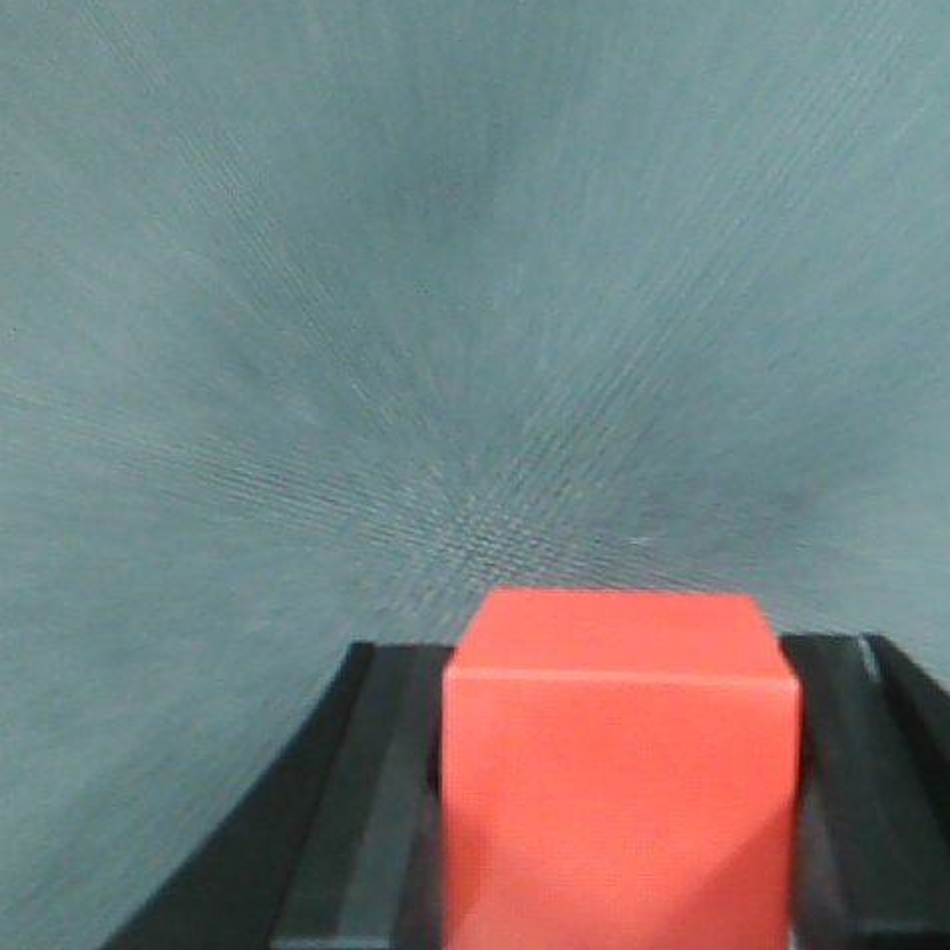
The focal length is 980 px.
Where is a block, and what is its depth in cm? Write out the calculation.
Location: (618, 773)
Edges: (438, 767), (800, 774)
Span in the image = √((800 - 438)² + (774 - 767)²) = 362 px
Real span ≈ 3.4 cm
Depth = focal length · real span / span in the image = 980 · 3.4 / 362 = 9.2 cm
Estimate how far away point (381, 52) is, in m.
0.191
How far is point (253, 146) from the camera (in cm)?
18.6
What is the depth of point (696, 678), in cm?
9.3
